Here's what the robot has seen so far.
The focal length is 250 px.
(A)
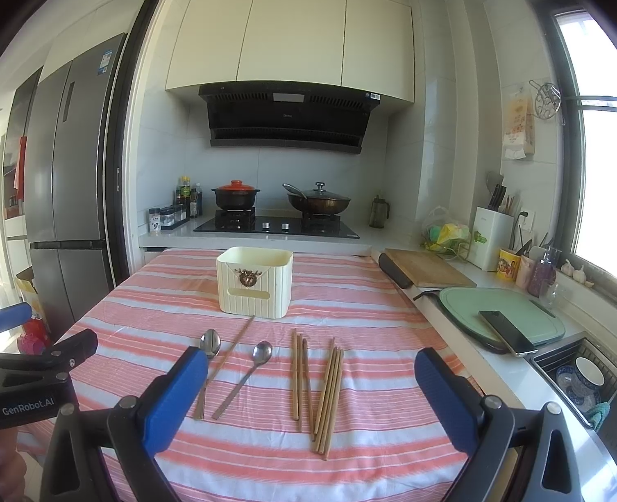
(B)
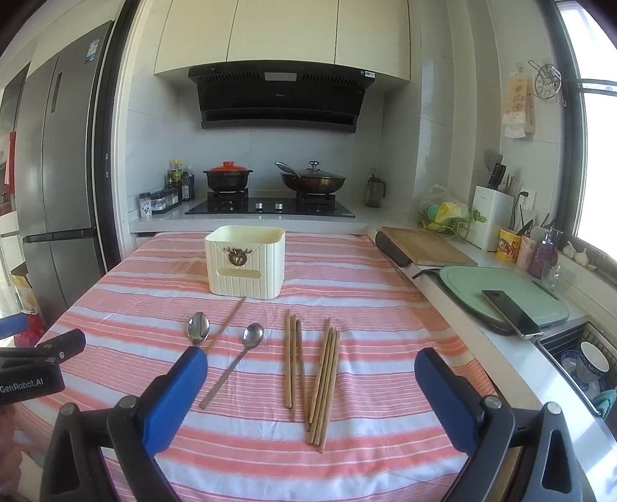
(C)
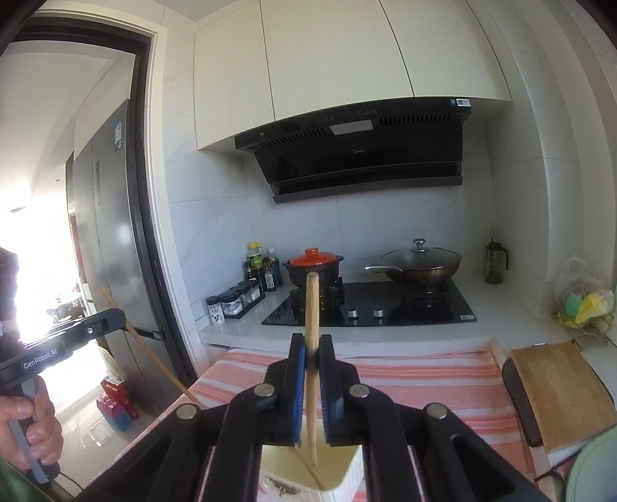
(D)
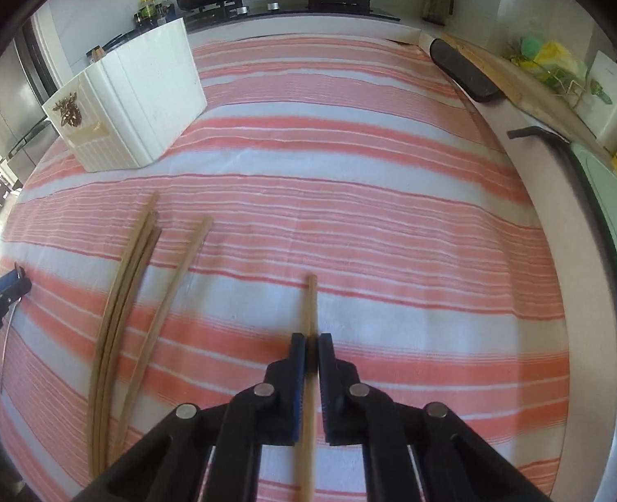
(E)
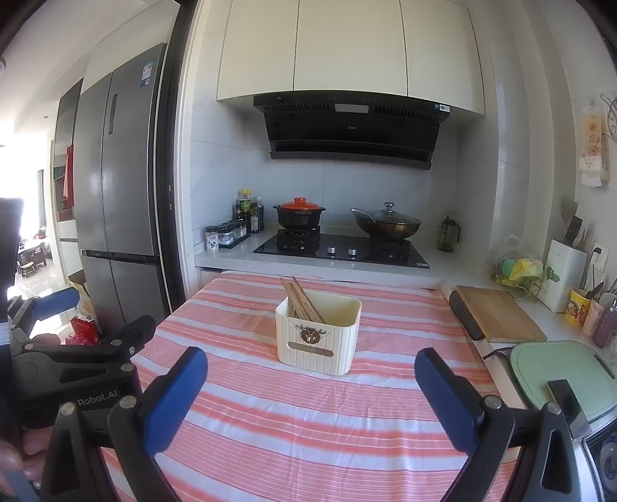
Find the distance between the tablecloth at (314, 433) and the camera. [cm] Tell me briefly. Roughly 33.0 centimetres.
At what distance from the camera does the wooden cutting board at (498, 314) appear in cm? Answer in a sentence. The camera is 54.7 centimetres from the wooden cutting board at (498, 314).
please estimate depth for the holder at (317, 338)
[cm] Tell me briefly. Roughly 45.1 centimetres from the viewpoint.
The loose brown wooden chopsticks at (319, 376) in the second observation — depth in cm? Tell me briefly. 32.6 centimetres or so.
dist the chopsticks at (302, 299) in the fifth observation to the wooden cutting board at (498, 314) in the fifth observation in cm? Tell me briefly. roughly 55.7 centimetres
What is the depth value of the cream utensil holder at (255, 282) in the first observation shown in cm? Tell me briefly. About 51.5 centimetres from the camera.
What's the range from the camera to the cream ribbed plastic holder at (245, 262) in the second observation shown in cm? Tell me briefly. Roughly 48.8 centimetres.
